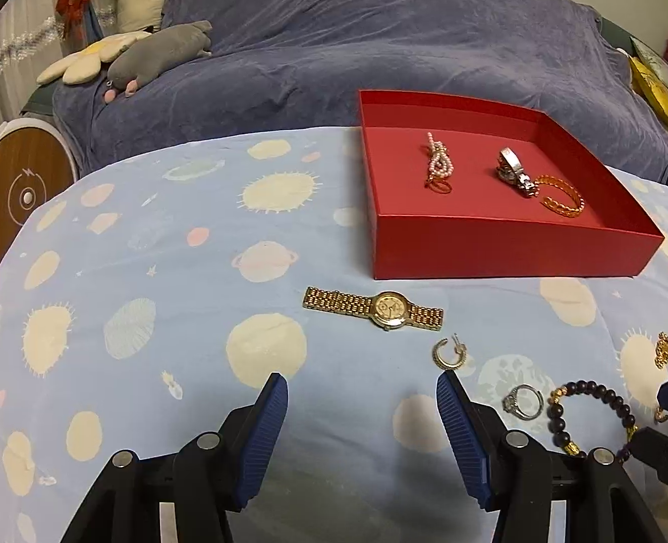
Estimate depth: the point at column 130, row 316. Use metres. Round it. 0.18 metres.
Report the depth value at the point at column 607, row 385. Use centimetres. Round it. 12 centimetres.
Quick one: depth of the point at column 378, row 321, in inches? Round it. 6 inches.
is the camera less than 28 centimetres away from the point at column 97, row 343 Yes.
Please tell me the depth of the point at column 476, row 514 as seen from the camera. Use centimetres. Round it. 9 centimetres.
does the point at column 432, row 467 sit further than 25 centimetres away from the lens No.
